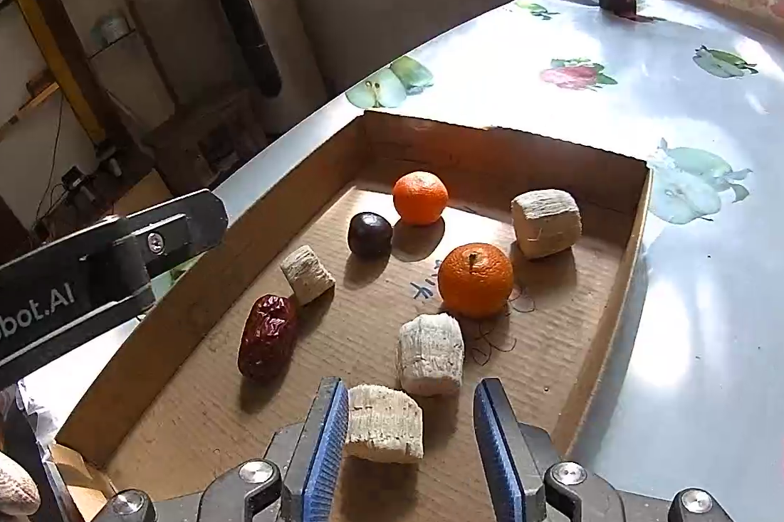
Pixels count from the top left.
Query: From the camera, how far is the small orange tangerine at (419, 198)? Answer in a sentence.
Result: The distance from the camera to the small orange tangerine at (419, 198) is 239 mm.
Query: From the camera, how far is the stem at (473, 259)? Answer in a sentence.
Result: The distance from the camera to the stem at (473, 259) is 191 mm.
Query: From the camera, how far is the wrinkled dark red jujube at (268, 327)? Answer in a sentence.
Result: The distance from the camera to the wrinkled dark red jujube at (268, 327) is 200 mm.
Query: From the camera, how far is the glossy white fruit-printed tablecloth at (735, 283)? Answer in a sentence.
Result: The distance from the camera to the glossy white fruit-printed tablecloth at (735, 283) is 185 mm.
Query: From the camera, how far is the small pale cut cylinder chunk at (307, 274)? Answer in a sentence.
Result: The distance from the camera to the small pale cut cylinder chunk at (307, 274) is 218 mm.
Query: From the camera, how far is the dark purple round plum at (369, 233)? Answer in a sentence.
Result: The distance from the camera to the dark purple round plum at (369, 233) is 237 mm.
